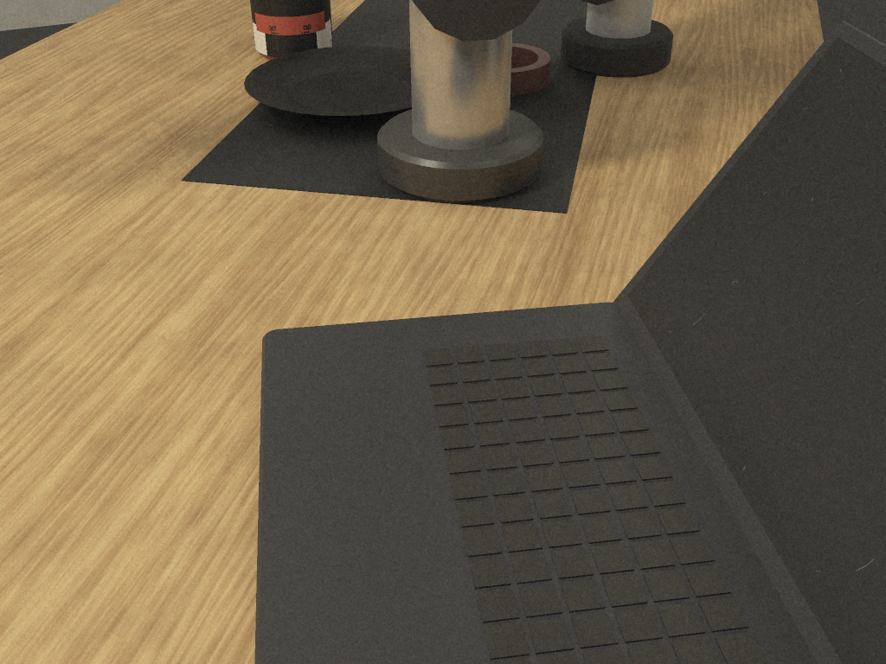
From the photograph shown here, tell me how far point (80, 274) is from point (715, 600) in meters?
0.487

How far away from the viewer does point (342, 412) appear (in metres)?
0.532

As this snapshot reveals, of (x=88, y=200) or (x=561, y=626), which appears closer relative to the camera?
(x=561, y=626)

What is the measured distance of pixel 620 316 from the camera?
0.614 meters

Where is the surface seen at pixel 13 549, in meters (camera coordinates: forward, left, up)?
(0.465, 0.207, -0.105)

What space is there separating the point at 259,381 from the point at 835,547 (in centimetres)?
33.0

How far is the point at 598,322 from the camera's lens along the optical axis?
60.8 centimetres

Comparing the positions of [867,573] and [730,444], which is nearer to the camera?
[867,573]

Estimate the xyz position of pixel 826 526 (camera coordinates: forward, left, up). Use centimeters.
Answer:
(41.6, -16.6, -8.4)

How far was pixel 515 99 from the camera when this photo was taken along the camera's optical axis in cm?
97.2

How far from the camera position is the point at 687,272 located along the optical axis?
22.58 inches

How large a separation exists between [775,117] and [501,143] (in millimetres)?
272

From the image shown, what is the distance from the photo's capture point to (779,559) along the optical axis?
1.415ft

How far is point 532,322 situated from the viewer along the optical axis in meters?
0.608

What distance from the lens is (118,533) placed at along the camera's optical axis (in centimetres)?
47.4

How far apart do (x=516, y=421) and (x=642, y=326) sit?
0.118 metres

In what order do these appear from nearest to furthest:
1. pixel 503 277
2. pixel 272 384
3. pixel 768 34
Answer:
1. pixel 272 384
2. pixel 503 277
3. pixel 768 34

